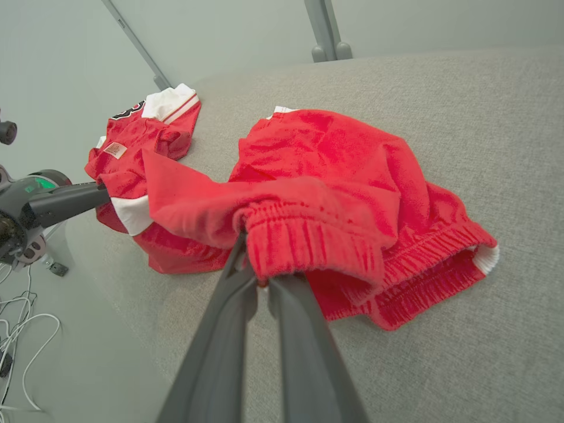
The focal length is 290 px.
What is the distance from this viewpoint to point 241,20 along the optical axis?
0.791m

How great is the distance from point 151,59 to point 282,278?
1.378 meters

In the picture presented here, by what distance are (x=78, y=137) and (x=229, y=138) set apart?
1.032 meters

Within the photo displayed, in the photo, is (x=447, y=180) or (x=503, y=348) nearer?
(x=503, y=348)

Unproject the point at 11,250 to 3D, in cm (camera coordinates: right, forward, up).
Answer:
(-21.0, 20.2, -3.1)

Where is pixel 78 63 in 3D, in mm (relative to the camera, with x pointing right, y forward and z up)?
(-754, 988, 551)

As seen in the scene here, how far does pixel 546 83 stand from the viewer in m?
0.236

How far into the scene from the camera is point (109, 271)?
1.119ft

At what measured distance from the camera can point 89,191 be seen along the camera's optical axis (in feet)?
0.725

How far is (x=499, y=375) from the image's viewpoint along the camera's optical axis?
0.477 ft

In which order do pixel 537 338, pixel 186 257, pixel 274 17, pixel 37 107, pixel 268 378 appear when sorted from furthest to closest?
pixel 37 107 > pixel 274 17 > pixel 186 257 > pixel 268 378 > pixel 537 338

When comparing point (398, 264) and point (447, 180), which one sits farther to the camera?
point (447, 180)

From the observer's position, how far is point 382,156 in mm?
202

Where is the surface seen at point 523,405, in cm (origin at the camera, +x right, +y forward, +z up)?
(10.9, 13.6, -8.8)

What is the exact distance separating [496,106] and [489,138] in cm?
3.6

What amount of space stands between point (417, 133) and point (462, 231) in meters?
0.108

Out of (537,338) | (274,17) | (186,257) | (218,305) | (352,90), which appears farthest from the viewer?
(274,17)

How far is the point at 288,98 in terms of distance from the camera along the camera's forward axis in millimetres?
360

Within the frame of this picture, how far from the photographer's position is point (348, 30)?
67.3 centimetres

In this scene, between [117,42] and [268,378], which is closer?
[268,378]

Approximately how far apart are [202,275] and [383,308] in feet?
0.506

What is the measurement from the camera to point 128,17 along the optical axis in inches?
40.30

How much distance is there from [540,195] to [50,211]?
0.338m
